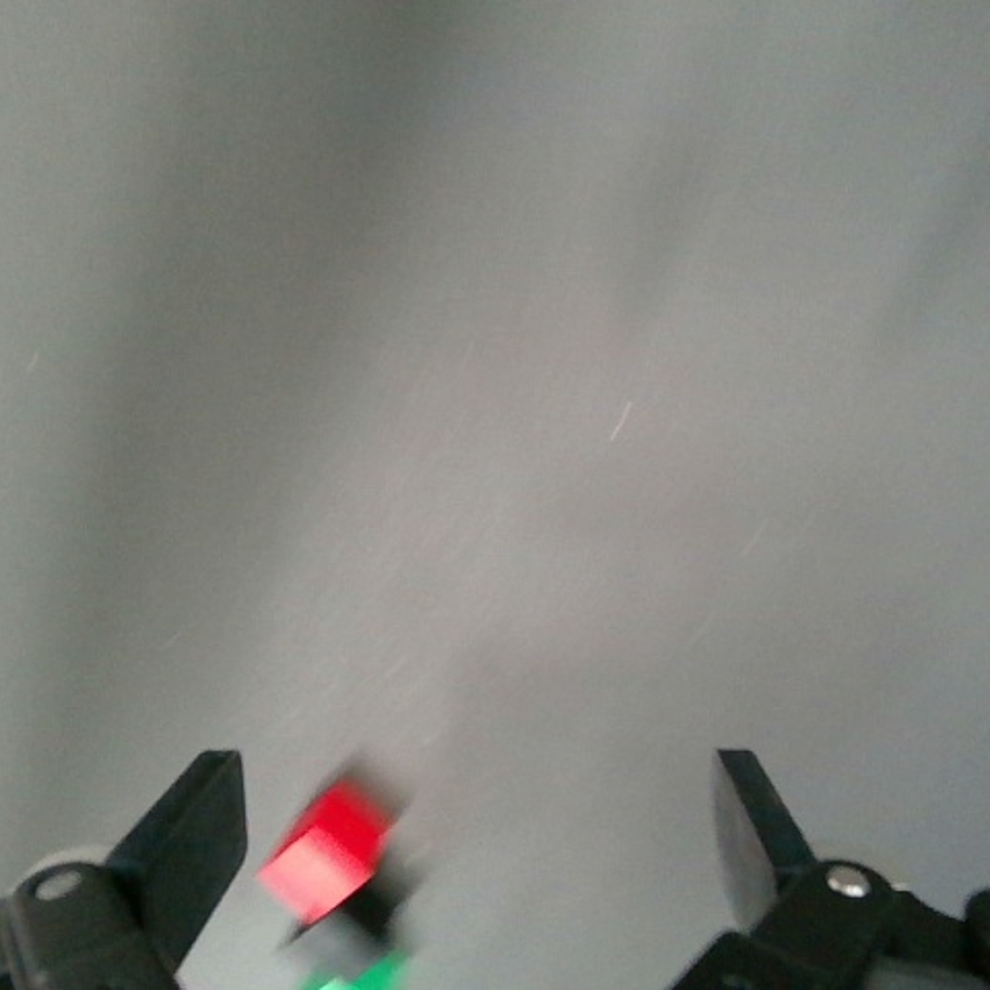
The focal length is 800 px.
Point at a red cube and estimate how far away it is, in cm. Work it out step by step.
Position in the image: (328, 854)
Opposite edges: (297, 822), (360, 885)
Apparent size = sqrt((360 - 297)^2 + (885 - 822)^2) = 89 px
Physical size: about 3.9 cm
Distance = focal length * physical size / apparent size = 800 * 3.9 / 89 = 35.1 cm
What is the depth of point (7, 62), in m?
0.30
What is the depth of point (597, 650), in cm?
33.8
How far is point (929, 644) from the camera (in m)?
0.32
